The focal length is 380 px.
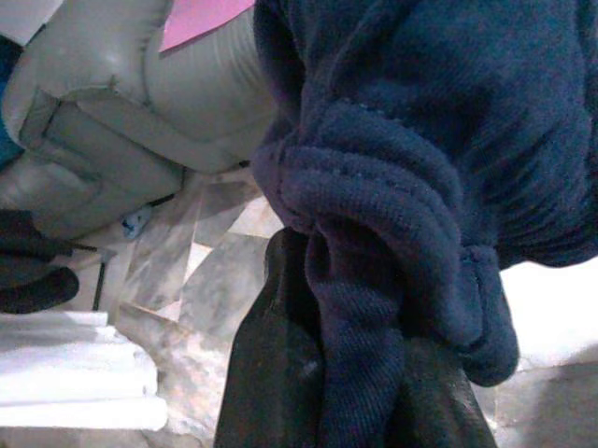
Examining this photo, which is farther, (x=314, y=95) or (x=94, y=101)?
(x=94, y=101)

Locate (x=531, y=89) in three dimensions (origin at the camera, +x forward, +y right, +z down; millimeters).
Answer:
(62, 37, -22)

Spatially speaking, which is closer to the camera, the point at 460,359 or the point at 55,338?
the point at 460,359

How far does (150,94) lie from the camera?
83.9 centimetres

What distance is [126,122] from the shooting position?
3.013 feet

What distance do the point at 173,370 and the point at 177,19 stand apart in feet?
2.915

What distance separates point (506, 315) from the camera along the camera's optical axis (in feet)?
0.246

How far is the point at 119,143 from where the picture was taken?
1002 mm

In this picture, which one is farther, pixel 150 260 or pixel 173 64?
pixel 150 260

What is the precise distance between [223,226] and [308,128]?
1.104m

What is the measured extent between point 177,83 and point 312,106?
0.845 m

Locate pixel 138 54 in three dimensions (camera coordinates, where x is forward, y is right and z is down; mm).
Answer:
(844, -365, -380)

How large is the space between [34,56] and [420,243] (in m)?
1.127

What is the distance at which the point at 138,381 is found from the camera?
0.823 metres

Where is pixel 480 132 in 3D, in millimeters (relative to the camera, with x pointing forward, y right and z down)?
(63, 30, -15)

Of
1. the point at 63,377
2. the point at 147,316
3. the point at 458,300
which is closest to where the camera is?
the point at 458,300

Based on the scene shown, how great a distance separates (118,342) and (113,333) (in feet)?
0.137

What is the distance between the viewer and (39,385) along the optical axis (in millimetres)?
684

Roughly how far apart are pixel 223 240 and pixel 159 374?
0.412 metres

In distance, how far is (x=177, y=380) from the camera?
1.013 meters

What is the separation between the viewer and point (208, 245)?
1.144 meters

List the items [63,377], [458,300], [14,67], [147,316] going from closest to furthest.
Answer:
[458,300], [63,377], [14,67], [147,316]

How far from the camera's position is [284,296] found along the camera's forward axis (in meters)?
0.065
